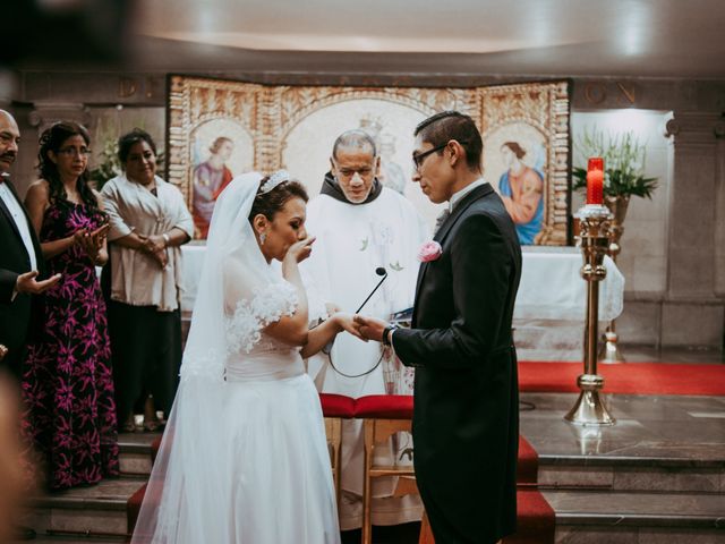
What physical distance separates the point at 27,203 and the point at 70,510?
166 centimetres

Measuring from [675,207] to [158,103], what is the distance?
723 cm

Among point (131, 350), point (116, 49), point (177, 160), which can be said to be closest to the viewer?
point (116, 49)

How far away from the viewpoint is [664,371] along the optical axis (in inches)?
326

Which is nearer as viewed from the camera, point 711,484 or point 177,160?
point 711,484

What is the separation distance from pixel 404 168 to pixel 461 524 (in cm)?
755

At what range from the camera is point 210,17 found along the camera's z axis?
8.14 metres

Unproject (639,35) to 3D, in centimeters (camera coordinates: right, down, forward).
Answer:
(301, -257, 854)

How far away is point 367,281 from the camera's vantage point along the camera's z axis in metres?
4.32

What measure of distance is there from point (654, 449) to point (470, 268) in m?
2.97

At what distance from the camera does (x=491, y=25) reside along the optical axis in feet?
27.6

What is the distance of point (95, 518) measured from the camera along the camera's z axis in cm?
421

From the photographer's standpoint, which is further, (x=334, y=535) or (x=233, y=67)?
(x=233, y=67)

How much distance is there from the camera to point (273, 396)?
291 cm

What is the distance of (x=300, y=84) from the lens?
1001 cm

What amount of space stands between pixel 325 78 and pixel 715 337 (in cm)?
637

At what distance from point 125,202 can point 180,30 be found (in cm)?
426

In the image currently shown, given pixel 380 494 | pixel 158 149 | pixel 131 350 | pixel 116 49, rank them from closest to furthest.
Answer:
pixel 116 49 → pixel 380 494 → pixel 131 350 → pixel 158 149

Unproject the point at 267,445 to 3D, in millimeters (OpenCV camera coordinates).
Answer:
(-343, 630, 2846)

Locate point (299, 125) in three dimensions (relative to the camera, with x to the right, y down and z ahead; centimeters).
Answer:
(-78, -182, 972)

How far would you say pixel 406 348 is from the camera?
2.51 m

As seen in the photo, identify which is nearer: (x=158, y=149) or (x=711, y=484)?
(x=711, y=484)

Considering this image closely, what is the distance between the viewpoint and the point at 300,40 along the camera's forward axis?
909cm
